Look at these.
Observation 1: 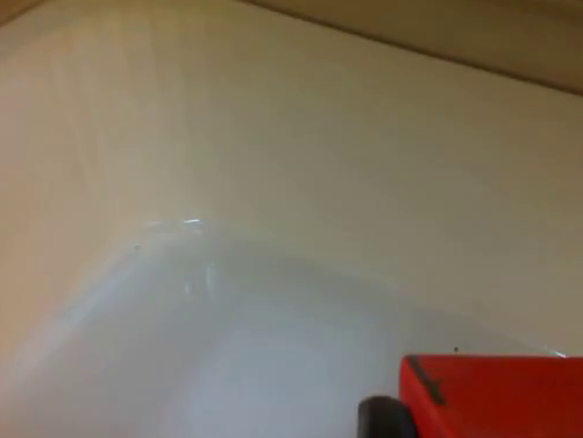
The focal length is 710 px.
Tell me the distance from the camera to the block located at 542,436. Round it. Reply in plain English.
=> Seen from the camera, the block located at 542,436 lies at a depth of 4 inches.
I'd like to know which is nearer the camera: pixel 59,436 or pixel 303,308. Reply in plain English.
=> Checking pixel 59,436 against pixel 303,308, the one with less depth is pixel 59,436.
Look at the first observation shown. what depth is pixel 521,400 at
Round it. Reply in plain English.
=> Pixel 521,400 lies at roughly 4 inches from the camera.
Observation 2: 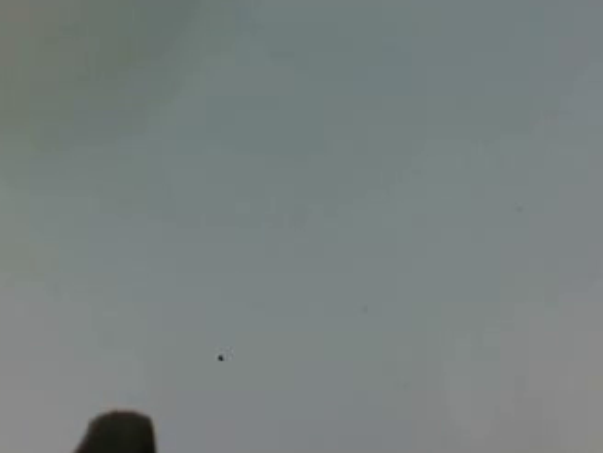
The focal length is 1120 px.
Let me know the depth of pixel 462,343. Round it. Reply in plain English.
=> The distance from the camera to pixel 462,343 is 18 inches.
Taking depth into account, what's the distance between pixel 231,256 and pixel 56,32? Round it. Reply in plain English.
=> The real-world distance between pixel 231,256 and pixel 56,32 is approximately 7 inches.
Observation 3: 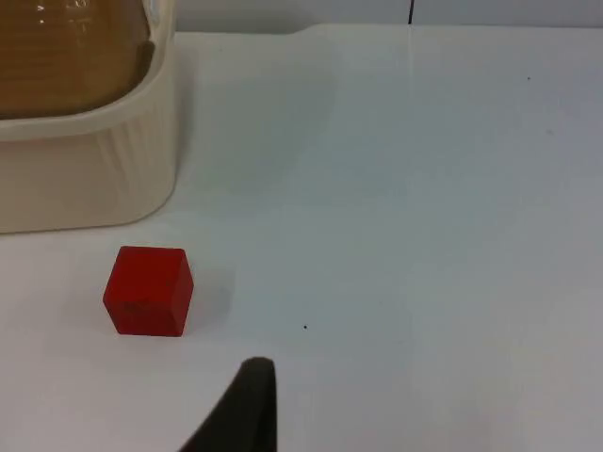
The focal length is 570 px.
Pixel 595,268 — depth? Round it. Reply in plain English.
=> The camera sees pixel 595,268 at a depth of 19 inches.
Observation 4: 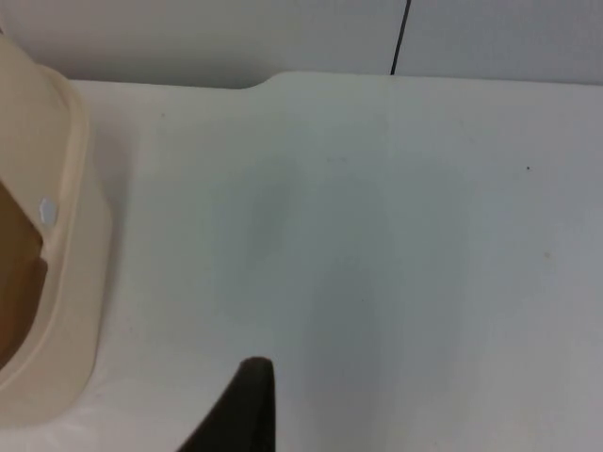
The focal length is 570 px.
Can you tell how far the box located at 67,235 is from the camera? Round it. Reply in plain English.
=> The box located at 67,235 lies at roughly 14 inches from the camera.
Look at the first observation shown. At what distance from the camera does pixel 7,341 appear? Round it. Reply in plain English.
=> The camera's distance to pixel 7,341 comes out to 13 inches.
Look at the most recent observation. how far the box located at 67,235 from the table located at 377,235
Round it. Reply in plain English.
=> The distance from the box located at 67,235 to the table located at 377,235 is 10 inches.
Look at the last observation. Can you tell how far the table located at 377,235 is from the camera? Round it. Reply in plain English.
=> The depth of the table located at 377,235 is 20 inches.
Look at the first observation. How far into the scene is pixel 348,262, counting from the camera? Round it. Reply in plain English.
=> Pixel 348,262 sits 14 inches from the camera.
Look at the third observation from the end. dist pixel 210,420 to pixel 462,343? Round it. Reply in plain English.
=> In the real scene, pixel 210,420 and pixel 462,343 are separated by 4 inches, point to point.
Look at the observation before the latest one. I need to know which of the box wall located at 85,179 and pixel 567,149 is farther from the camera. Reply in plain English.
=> Of the box wall located at 85,179 and pixel 567,149, the camera is farther from pixel 567,149.
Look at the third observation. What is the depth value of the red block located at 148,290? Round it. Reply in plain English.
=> The distance from the camera to the red block located at 148,290 is 16 inches.
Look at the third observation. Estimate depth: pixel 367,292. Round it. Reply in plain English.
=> The picture puts pixel 367,292 at a depth of 18 inches.
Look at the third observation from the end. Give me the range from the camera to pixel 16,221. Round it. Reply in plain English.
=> The camera sees pixel 16,221 at a depth of 19 inches.
